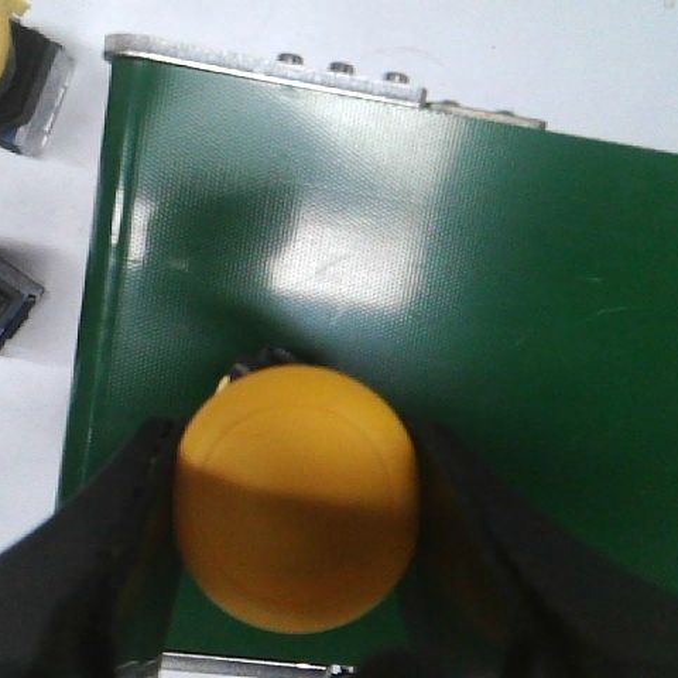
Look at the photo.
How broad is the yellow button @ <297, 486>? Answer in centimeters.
The yellow button @ <297, 486>: about 3.8 cm.
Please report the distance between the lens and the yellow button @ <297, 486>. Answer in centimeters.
Estimated at 10.5 cm.
